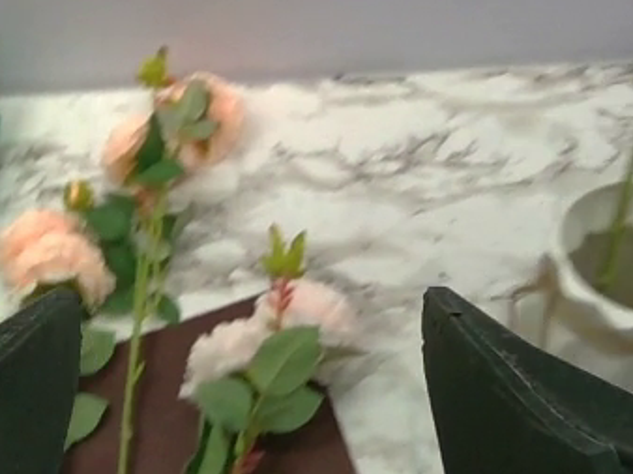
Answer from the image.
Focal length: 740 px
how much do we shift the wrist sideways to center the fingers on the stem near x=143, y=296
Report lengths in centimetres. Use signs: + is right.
-9.6
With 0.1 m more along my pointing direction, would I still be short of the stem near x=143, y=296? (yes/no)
yes
